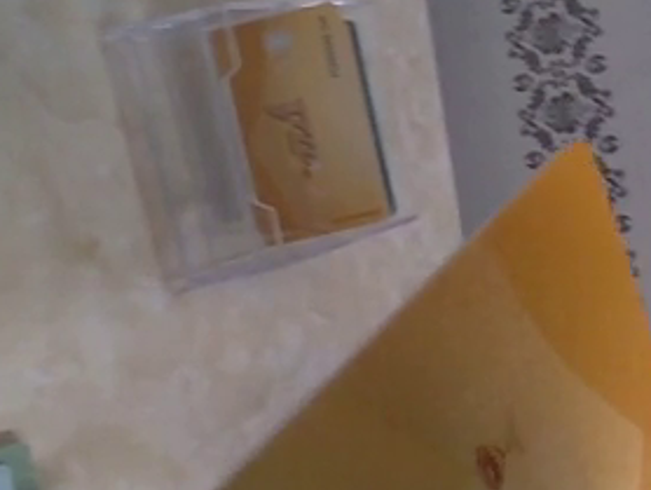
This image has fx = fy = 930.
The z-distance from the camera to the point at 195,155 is 0.39 meters.
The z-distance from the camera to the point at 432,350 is 0.08 meters.
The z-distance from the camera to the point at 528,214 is 0.09 meters.
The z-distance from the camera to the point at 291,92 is 0.39 meters.
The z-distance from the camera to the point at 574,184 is 0.09 meters.
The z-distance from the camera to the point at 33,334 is 0.31 meters.
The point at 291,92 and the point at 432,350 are 0.31 meters apart.
